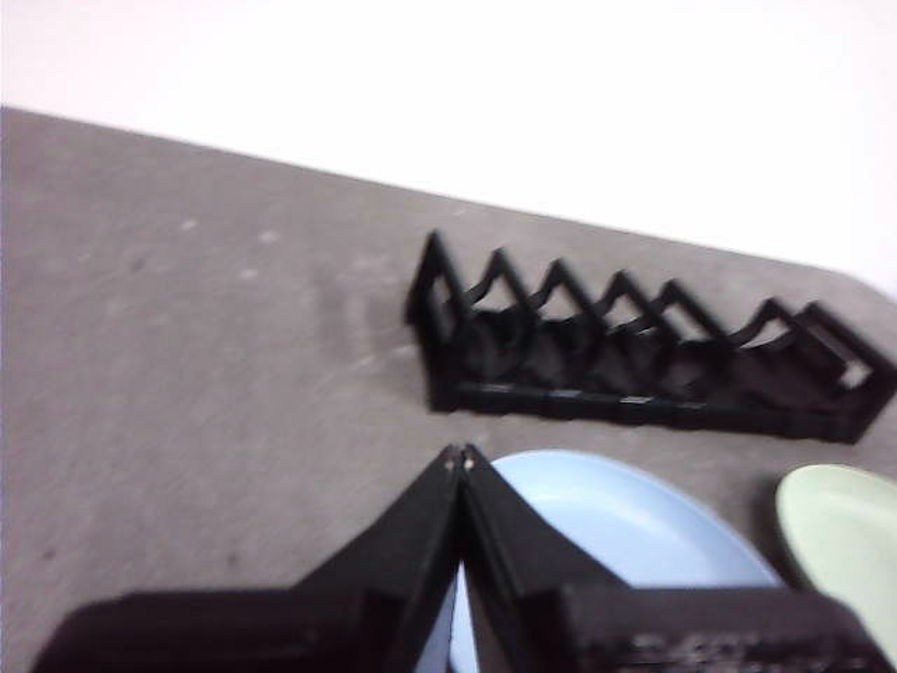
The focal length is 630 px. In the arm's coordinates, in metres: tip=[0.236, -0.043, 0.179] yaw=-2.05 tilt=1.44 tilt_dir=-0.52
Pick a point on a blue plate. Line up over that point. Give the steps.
Blue plate: pixel (659, 539)
Spot straight below the gripper: below the image
Gap right in the image ≈ 0.166 m
Gap up in the image ≈ 0.177 m
Image right, in the arm's axes = (cos(yaw), sin(yaw)) = (cos(-2.05), sin(-2.05)) = (-0.461, -0.887)
Image up, in the arm's axes = (-sin(yaw), cos(yaw)) = (0.887, -0.461)
Move = gap right * image right + gap up * image up = 0.166 * (-0.461, -0.887) + 0.177 * (0.887, -0.461) = (0.080, -0.229) m
Goal = tip + move = (0.236, -0.043) + (0.080, -0.229) = (0.316, -0.272) m
Distance to move = sqrt(0.080^2 + (-0.229)^2) = 0.243 m
Lined up before moving (within 0.02 m)? 0.243 >= 0.02, so no
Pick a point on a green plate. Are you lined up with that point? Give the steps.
Green plate: pixel (836, 511)
Spot straight below the gripper: below the image
Gap right in the image ≈ 0.324 m
Gap up in the image ≈ 0.247 m
Image right, in the arm's axes = (cos(yaw), sin(yaw)) = (cos(-2.05), sin(-2.05)) = (-0.461, -0.887)
Image up, in the arm's axes = (-sin(yaw), cos(yaw)) = (0.887, -0.461)
Move = gap right * image right + gap up * image up = 0.324 * (-0.461, -0.887) + 0.247 * (0.887, -0.461) = (0.070, -0.401) m
Goal = tip + move = (0.236, -0.043) + (0.070, -0.401) = (0.306, -0.444) m
Distance to move = sqrt(0.070^2 + (-0.401)^2) = 0.407 m
Lined up (within 0.02 m)? 0.407 >= 0.02, so no
